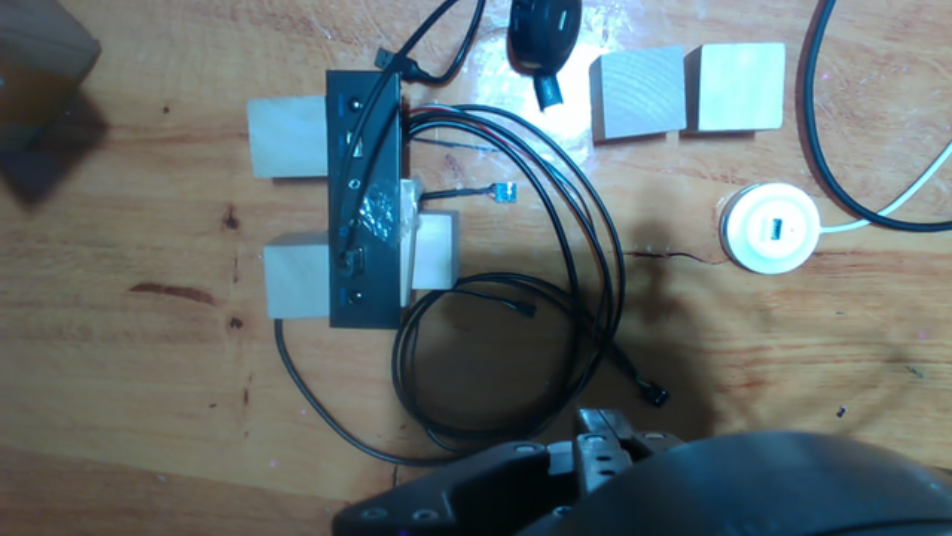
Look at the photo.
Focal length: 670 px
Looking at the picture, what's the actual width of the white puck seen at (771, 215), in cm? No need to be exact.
6 centimeters
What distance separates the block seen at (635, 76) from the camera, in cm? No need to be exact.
40 centimeters
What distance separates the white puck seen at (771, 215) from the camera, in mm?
438 millimeters
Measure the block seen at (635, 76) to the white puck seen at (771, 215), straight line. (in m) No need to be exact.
0.13 meters
